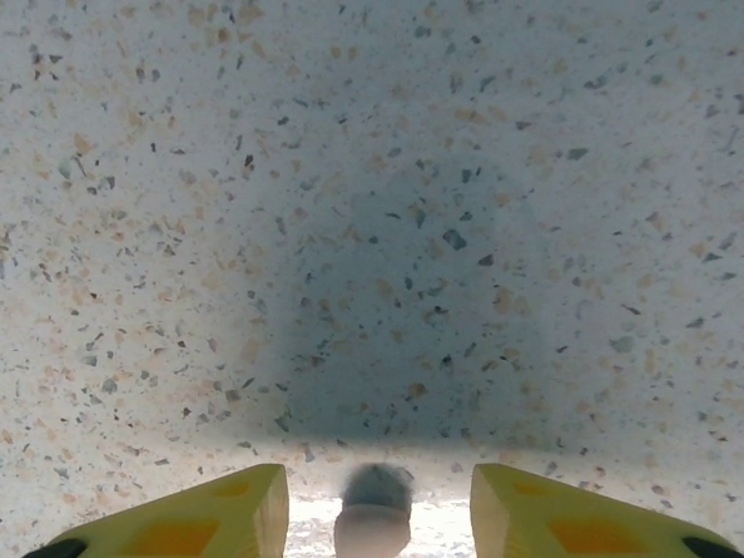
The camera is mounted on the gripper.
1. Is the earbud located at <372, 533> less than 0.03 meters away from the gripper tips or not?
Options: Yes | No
Yes
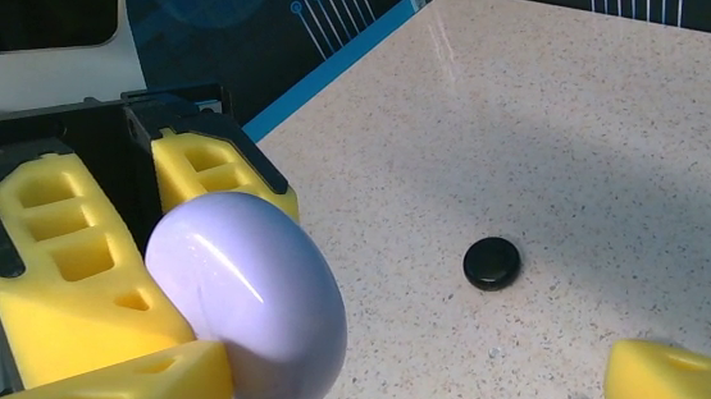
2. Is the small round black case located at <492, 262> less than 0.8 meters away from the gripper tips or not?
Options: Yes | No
Yes
